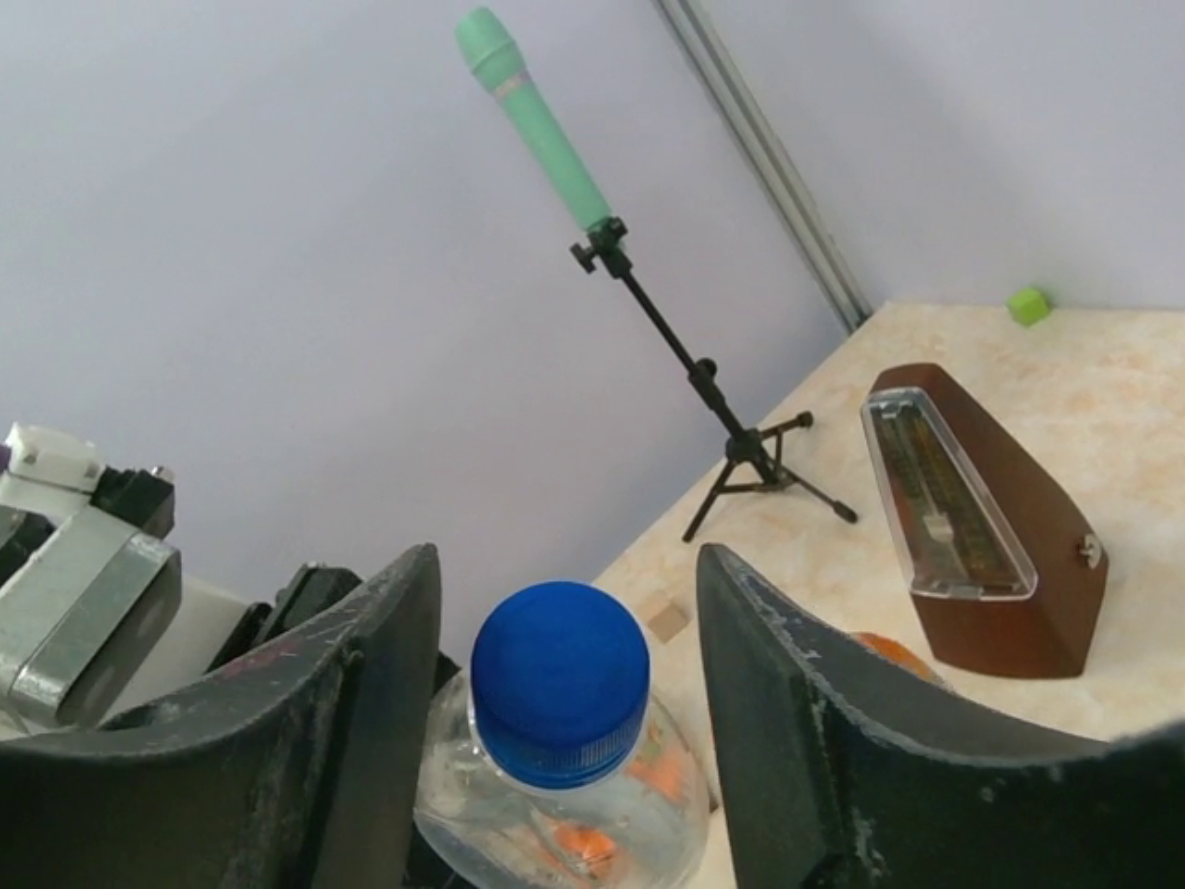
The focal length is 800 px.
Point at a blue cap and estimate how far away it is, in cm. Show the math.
Position in the image: (560, 658)
Opposite edges: (560, 582), (560, 788)
Size in pixels = 788 - 582 = 206 px
Real size ≈ 3.2 cm
Distance = focal length · real size / size in pixels = 800 · 3.2 / 206 = 12.4 cm
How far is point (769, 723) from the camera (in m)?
0.071
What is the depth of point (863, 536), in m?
0.673
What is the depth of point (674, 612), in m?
0.106
